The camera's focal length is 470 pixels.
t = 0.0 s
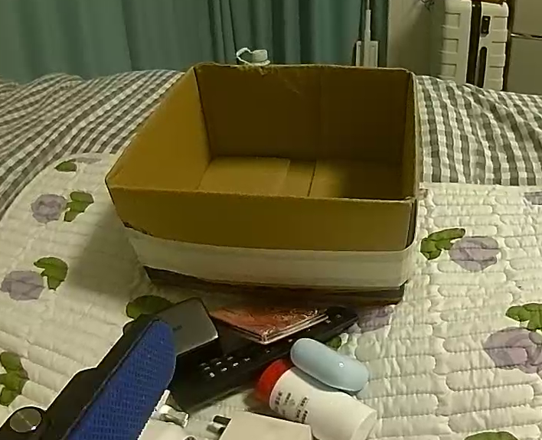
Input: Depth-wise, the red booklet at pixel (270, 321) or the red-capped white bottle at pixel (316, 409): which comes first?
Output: Looking at the red booklet at pixel (270, 321) and the red-capped white bottle at pixel (316, 409), the camera sits closer to the red-capped white bottle.
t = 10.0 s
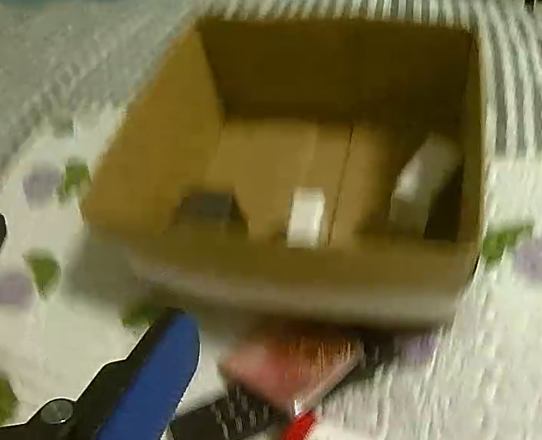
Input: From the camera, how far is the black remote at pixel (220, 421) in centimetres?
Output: The z-distance from the camera to the black remote at pixel (220, 421) is 26.9cm.
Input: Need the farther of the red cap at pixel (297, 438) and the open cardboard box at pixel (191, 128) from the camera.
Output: Of the red cap at pixel (297, 438) and the open cardboard box at pixel (191, 128), the more distant from the viewpoint is the open cardboard box.
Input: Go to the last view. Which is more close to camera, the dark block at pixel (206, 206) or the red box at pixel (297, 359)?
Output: Of the dark block at pixel (206, 206) and the red box at pixel (297, 359), the one in front from the camera's view is the red box.
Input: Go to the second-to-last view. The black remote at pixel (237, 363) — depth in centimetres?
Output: The range from the camera to the black remote at pixel (237, 363) is 31.9cm.
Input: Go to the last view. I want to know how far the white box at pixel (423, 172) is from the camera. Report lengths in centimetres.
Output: From where the picture was taken, the white box at pixel (423, 172) is about 29.5cm away.
